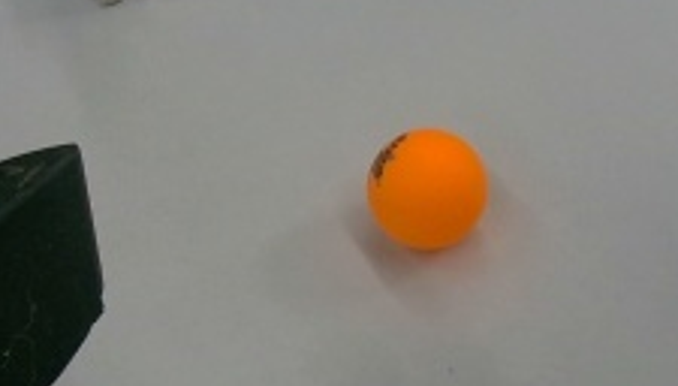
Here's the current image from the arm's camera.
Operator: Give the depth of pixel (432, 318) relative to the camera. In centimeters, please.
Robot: 21.0
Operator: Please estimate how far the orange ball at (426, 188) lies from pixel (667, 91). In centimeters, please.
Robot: 13.8
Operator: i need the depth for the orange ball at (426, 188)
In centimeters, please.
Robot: 20.4
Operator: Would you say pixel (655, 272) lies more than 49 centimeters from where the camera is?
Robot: Nope
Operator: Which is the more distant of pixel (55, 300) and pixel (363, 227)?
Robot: pixel (363, 227)
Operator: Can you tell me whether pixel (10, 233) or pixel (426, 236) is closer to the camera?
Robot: pixel (10, 233)
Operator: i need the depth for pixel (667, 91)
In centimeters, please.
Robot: 27.1
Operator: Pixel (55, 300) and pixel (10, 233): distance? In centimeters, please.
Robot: 1.1
